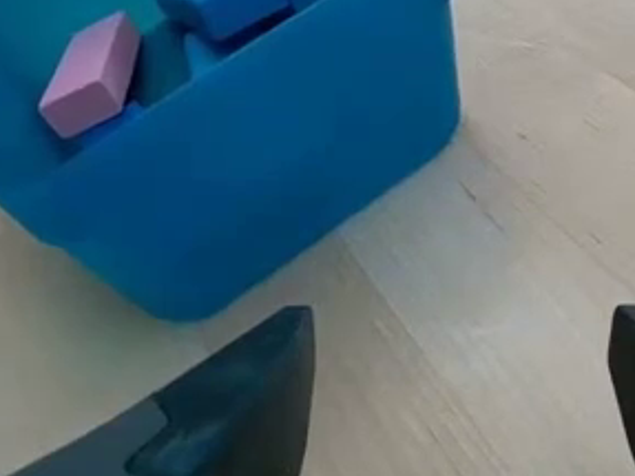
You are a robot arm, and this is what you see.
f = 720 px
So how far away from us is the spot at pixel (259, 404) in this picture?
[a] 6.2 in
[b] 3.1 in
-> b
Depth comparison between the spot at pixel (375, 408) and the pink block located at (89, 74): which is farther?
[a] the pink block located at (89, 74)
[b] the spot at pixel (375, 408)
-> a
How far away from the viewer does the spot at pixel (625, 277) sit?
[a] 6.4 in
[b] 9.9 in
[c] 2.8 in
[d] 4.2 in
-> a
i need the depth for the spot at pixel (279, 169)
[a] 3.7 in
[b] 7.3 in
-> b
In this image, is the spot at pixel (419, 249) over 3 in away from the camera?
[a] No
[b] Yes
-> b
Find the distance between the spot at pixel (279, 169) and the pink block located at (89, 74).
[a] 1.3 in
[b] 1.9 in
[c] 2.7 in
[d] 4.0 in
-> d
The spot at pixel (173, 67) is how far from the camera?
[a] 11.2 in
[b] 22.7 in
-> a
